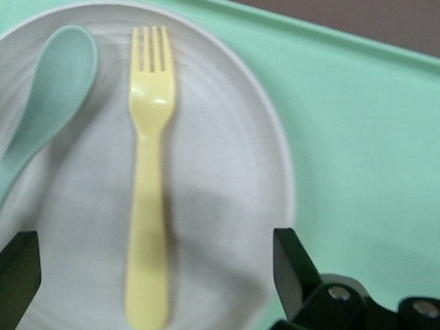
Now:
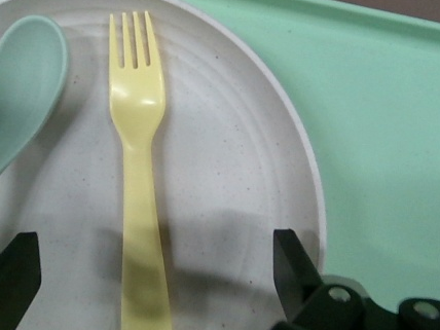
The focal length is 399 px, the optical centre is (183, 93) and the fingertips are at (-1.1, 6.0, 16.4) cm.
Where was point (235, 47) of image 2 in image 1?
[231, 61]
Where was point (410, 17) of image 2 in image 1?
[387, 45]
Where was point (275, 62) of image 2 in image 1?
[268, 74]
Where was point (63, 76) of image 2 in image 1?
[93, 75]
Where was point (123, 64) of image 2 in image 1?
[142, 68]
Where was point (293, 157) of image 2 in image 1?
[273, 155]
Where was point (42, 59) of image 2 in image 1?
[77, 60]
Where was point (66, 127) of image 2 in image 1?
[93, 117]
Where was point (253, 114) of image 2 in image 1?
[245, 117]
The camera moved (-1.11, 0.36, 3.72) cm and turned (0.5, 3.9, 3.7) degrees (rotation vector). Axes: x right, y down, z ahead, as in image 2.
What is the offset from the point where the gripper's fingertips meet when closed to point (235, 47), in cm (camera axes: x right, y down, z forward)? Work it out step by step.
Match in image 1: (231, 61)
Lens distortion: small
Without the rotation = (231, 61) rotated by (-0.5, -3.9, -3.7) degrees = (202, 63)
Disparity in x = 202 - 235 = -33 px
Pixels from centre = 202 - 183 = 19 px
Depth = (focal length × move right - pixels from centre × move ahead) / disparity = (399 × (-1.11) - 19 × 3.72) / (-33) = (-442.89 - 70.68) / (-33) = -513.57 / (-33) = 15.6 cm
Right of the camera = (x - centre x) × depth / focal length = (235 - 183) × 15.6 / 399 = 2.0 cm
Down from the camera = (y - centre y) × depth / focal length = (47 - 93) × 15.6 / 399 = -1.8 cm
Offset = (right, down, depth) - fingertips = (2.0, -1.8, 15.6) - (-1.1, 6.0, 16.4) = (3.1, -7.8, -0.8) cm
Would closing now pinch that exact spot? no
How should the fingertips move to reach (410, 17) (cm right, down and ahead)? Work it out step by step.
Match in image 1: (387, 45)
Lens distortion: small
Without the rotation = (387, 45) rotated by (-0.5, -3.9, -3.7) degrees = (350, 38)
Disparity in x = 350 - 410 = -60 px
Pixels from centre = 350 - 183 = 167 px
Depth = (focal length × move right - pixels from centre × move ahead) / disparity = (399 × (-1.11) - 167 × 3.72) / (-60) = (-442.89 - 621.24) / (-60) = -1064.13 / (-60) = 17.7 cm
Right of the camera = (x - centre x) × depth / focal length = (410 - 183) × 17.7 / 399 = 10.1 cm
Down from the camera = (y - centre y) × depth / focal length = (17 - 93) × 17.7 / 399 = -3.4 cm
Offset = (right, down, depth) - fingertips = (10.1, -3.4, 17.7) - (-1.1, 6.0, 16.4) = (11.2, -9.4, 1.3) cm
Would closing now pinch that exact spot? no
